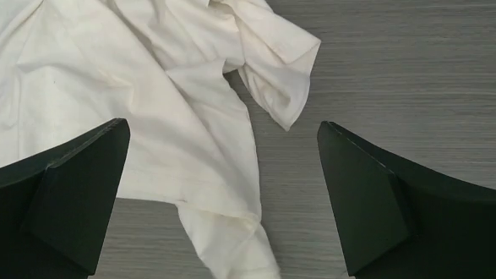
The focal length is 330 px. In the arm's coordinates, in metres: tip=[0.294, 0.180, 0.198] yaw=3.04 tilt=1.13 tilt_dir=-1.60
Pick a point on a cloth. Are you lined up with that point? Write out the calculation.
Cloth: at (125, 7)
Going straight down, the gripper lands at: (250, 155)
Gap right in the image ~ -0.129 m
Gap up in the image ~ 0.153 m
Image right, in the arm's axes = (cos(yaw), sin(yaw)) = (cos(3.04), sin(3.04)) = (-0.995, 0.101)
Image up, in the arm's axes = (-sin(yaw), cos(yaw)) = (-0.101, -0.995)
Move = gap right * image right + gap up * image up = -0.129 * (-0.995, 0.101) + 0.153 * (-0.101, -0.995) = (0.113, -0.165) m
Goal = tip + move = (0.294, 0.180) + (0.113, -0.165) = (0.407, 0.015) m
Length of the move = sqrt(0.113**2 + (-0.165)**2) = 0.200 m
Lined up (within 0.02 m)? 0.200 >= 0.02, so no
